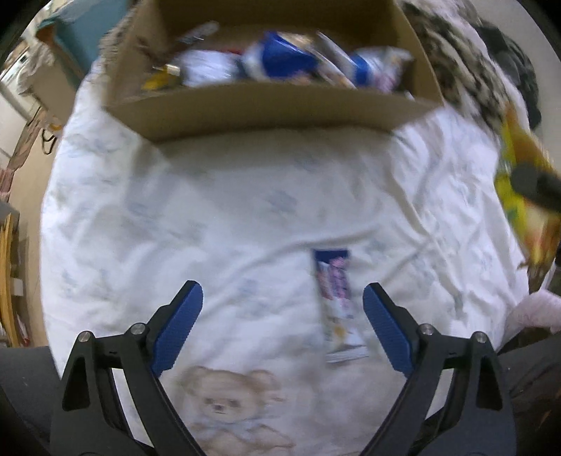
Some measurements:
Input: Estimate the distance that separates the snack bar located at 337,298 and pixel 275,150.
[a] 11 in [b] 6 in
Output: b
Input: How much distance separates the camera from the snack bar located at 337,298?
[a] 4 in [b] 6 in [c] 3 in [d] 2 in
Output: b
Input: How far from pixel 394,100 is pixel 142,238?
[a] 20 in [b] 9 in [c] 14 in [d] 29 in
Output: b
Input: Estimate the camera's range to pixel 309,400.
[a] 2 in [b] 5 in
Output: b
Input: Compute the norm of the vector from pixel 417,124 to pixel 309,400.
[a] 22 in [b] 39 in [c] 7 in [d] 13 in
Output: d
